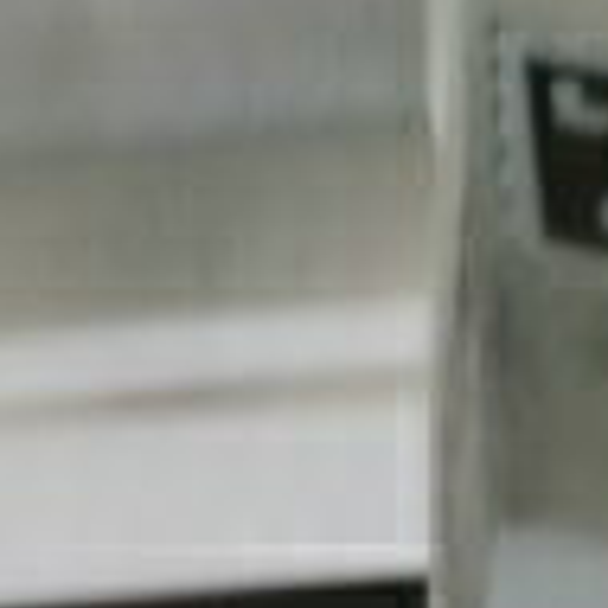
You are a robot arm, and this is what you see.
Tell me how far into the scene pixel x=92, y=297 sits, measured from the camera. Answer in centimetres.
Depth: 15.2cm.
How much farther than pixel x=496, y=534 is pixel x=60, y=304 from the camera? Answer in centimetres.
Pixel x=60, y=304 is farther by 9.3cm.
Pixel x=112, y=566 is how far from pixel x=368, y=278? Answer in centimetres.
About 5.0cm.
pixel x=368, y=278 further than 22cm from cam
Nope
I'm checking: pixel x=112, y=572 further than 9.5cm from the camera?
Yep
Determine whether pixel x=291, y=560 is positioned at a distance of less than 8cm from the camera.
Nope
